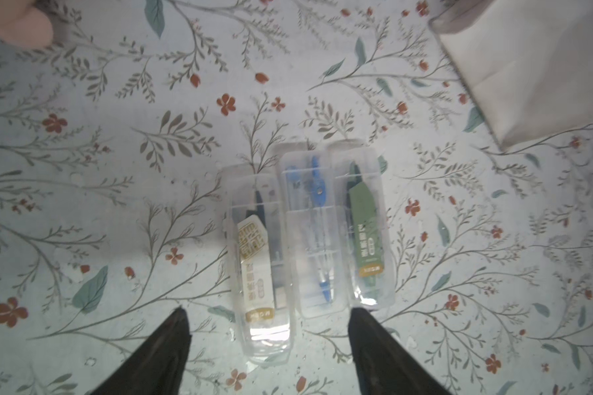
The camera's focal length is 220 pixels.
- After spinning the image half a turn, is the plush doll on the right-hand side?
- yes
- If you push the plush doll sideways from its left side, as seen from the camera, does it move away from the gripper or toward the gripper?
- toward the gripper
